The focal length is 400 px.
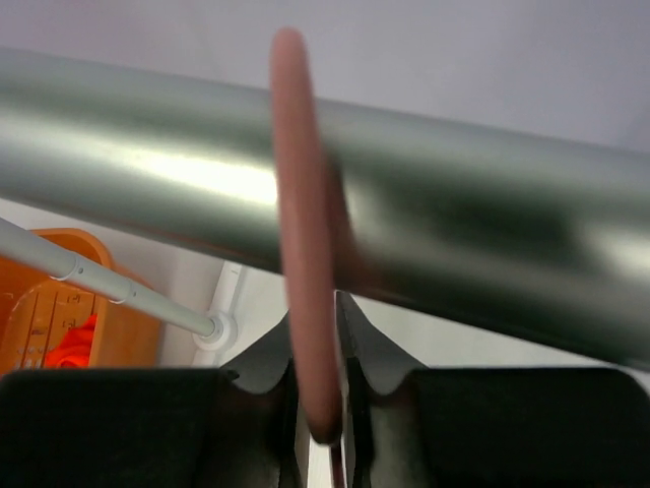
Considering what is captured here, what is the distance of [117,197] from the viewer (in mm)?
93

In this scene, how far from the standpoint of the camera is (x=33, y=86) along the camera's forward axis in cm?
9.2

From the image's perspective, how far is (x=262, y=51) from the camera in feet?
1.590

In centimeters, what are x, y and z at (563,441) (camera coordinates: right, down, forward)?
(1.7, 1.4, 2.9)

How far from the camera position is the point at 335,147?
0.078 m

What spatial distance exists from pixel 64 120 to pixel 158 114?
0.075ft

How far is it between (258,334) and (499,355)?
497 millimetres

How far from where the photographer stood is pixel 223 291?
577 mm

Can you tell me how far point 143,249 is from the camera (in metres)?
0.633

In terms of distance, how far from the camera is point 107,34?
49.2 cm

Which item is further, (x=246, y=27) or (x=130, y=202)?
(x=246, y=27)

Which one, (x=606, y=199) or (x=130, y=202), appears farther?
(x=130, y=202)

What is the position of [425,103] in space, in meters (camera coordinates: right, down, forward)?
(0.128, -0.193, 0.528)

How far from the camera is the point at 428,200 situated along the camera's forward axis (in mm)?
75

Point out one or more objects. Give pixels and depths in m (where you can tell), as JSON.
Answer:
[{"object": "hanger", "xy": [305, 254]}, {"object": "rail", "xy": [488, 234], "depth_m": 0.074}]

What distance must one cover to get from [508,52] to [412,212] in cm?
45.7

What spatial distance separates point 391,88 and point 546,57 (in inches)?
7.02

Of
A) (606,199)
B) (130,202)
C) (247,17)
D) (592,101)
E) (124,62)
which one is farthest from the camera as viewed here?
(124,62)
